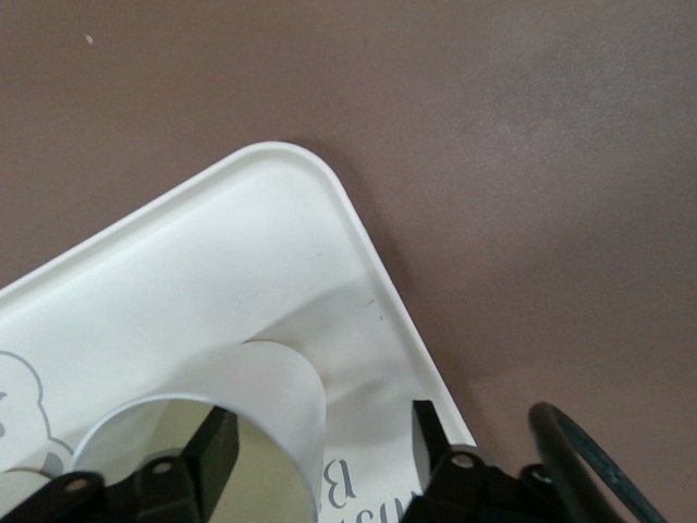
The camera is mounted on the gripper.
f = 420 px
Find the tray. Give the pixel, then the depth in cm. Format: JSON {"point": [218, 251], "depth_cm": 19.4}
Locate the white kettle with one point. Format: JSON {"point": null}
